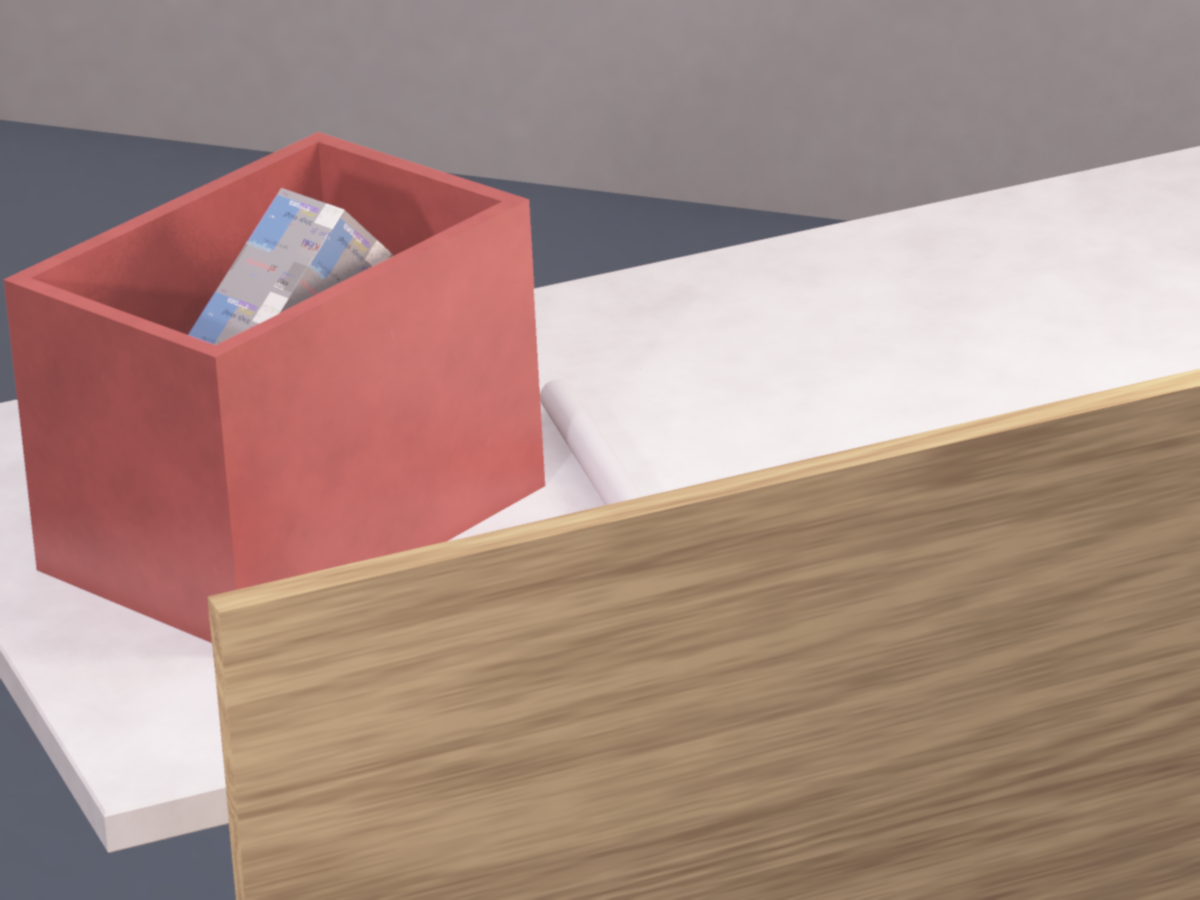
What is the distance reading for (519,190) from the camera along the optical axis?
612.6 cm

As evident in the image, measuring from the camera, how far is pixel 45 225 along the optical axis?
609.9cm

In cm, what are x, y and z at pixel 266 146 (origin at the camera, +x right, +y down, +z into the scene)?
(-42.3, -38.5, 626.8)

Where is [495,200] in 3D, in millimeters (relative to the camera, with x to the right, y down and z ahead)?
(-71, -170, 3367)

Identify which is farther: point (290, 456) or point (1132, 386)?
point (290, 456)

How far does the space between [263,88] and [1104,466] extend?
11.457ft

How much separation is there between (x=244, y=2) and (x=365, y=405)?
2.96m

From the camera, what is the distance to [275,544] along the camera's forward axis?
10.698 ft

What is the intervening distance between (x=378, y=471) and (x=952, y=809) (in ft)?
1.91

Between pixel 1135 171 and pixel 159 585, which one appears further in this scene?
pixel 1135 171

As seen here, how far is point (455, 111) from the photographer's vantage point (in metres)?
6.14

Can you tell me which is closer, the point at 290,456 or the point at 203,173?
the point at 290,456

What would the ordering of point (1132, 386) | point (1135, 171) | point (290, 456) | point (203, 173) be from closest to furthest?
point (1132, 386) < point (290, 456) < point (1135, 171) < point (203, 173)

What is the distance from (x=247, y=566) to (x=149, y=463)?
0.310 ft

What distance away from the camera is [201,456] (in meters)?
3.21

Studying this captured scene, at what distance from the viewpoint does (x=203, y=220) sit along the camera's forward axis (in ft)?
11.16

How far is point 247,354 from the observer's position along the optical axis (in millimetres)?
3189

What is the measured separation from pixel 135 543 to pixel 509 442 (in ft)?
0.93

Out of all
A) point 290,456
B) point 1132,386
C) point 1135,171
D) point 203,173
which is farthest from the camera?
point 203,173

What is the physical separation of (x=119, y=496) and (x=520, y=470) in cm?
30.2

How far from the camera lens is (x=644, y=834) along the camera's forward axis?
111.31 inches

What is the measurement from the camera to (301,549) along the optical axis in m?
3.28

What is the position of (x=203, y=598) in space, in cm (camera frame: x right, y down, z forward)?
(-26.2, 9.8, 327.1)
